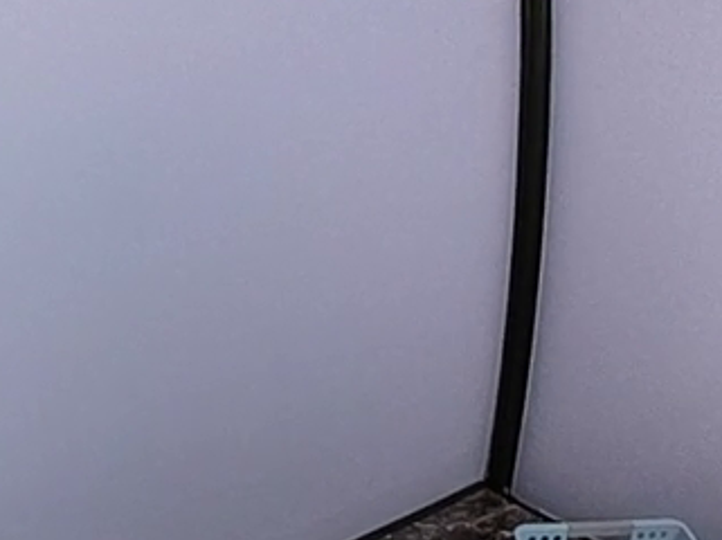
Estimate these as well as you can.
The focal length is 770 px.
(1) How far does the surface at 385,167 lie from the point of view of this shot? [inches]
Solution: around 32.9 inches
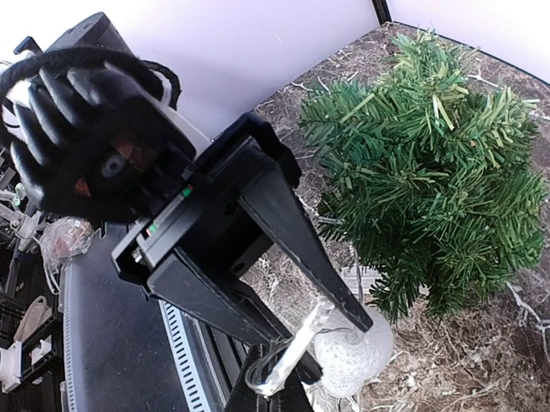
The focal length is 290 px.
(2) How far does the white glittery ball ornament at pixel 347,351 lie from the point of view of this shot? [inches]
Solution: around 5.5 inches
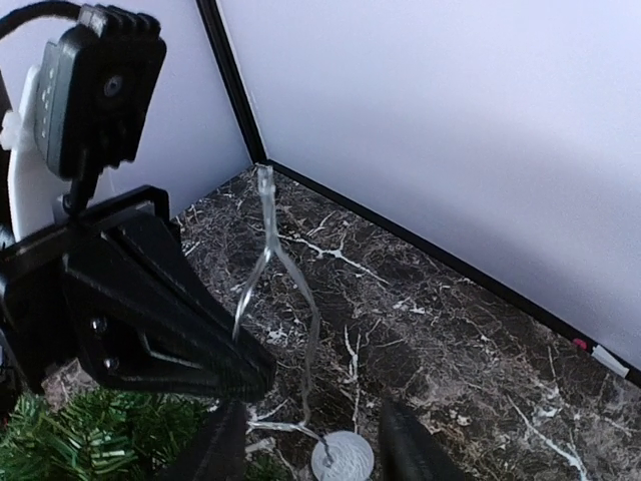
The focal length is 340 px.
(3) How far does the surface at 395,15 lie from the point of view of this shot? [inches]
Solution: around 13.0 inches
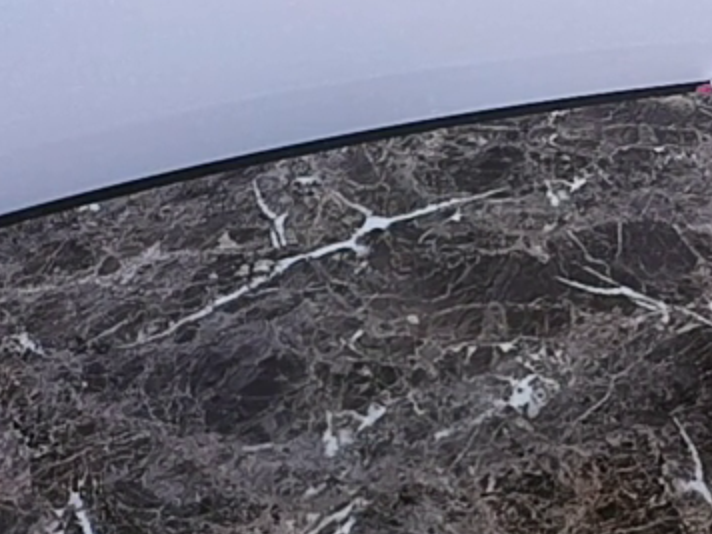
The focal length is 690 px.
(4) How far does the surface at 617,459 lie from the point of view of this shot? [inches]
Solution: around 14.3 inches
